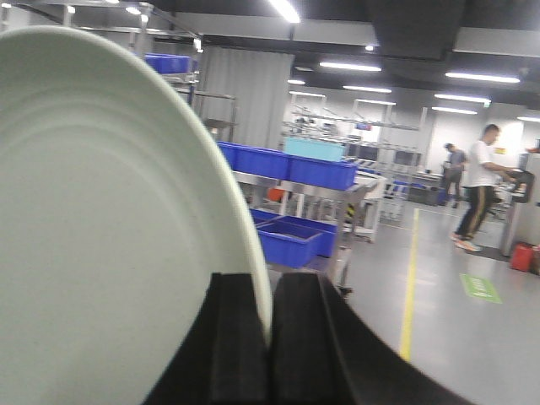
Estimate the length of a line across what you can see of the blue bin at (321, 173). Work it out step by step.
Physical size ≈ 13.5 cm
Endpoints: (320, 185), (323, 160)
Apparent size = √((323 - 320)² + (185 - 160)²) = 25 px
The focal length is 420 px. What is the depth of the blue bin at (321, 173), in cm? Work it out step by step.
Depth = focal length · physical size / apparent size = 420 · 13.5 / 25 = 226.8 cm
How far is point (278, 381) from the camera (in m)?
0.080
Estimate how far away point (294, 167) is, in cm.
226.8
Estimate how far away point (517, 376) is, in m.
2.110
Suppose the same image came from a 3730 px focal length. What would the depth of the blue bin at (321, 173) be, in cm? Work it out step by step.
Depth = focal length · physical size / apparent size = 3730 · 13.5 / 25 = 2014.2 cm
